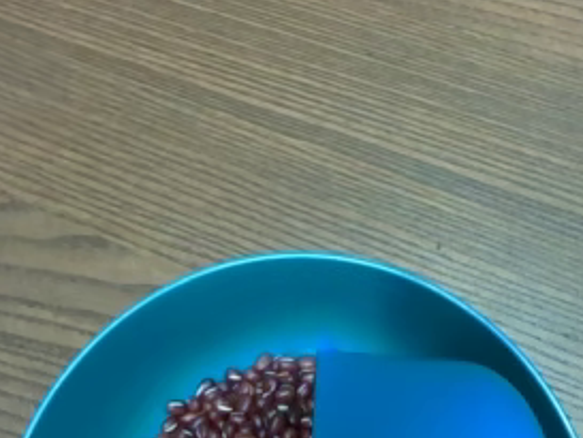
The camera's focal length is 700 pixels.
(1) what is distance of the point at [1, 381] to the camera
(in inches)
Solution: 12.3 inches.
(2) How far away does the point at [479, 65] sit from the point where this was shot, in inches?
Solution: 13.8 inches.
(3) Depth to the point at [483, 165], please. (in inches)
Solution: 13.0 inches.
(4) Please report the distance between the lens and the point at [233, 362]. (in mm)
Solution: 253 millimetres.
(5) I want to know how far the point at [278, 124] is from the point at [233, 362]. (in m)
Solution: 0.139 metres.
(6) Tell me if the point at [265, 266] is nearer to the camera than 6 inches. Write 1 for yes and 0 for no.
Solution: 0
